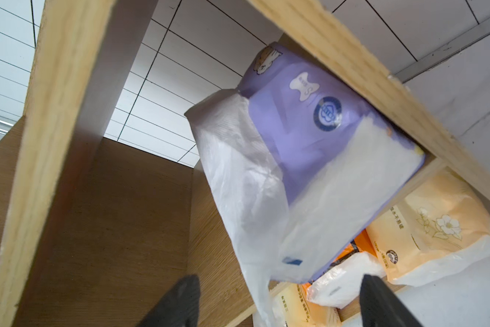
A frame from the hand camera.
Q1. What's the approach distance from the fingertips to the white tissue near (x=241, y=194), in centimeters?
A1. Along the gripper's pointing direction, the white tissue near (x=241, y=194) lies ahead of the fingertips by 3.5 centimeters.

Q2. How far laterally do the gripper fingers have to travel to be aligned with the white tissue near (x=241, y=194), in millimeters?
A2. Centering the tool tip on the white tissue near (x=241, y=194) calls for a sideways translation of 20 millimeters left.

